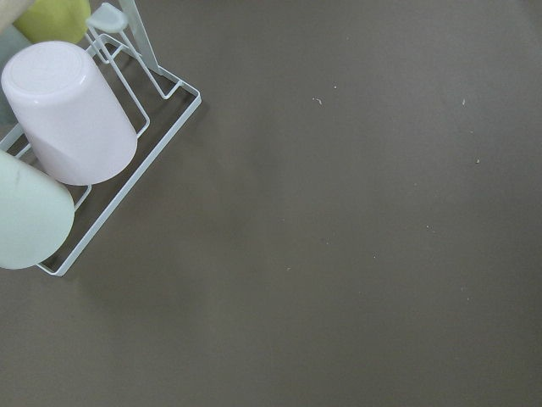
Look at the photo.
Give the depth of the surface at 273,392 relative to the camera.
Looks like 13.9 inches.
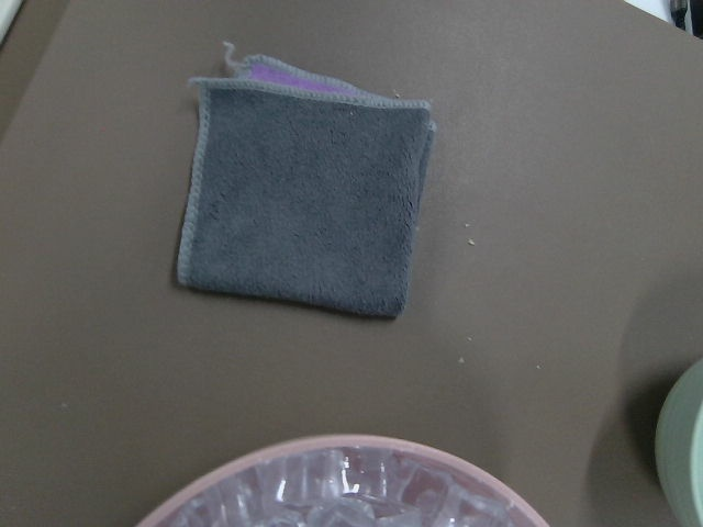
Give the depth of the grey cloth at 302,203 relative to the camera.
Looks like 10.8 inches.
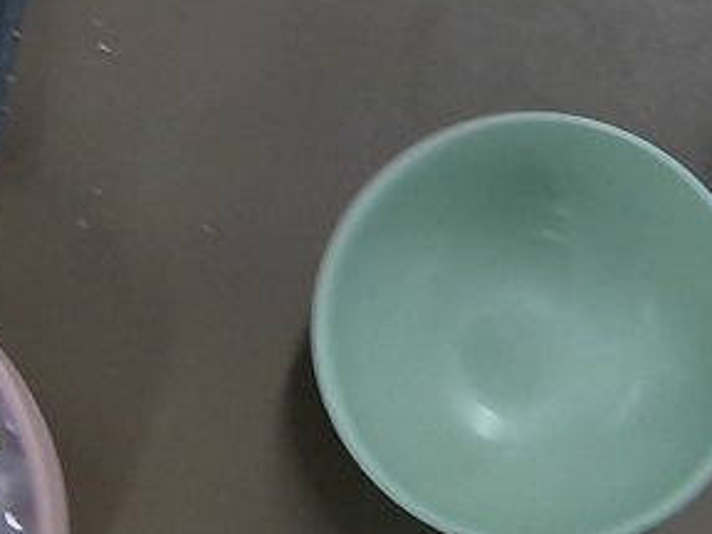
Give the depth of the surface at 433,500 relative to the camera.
Looks like 13.8 inches.
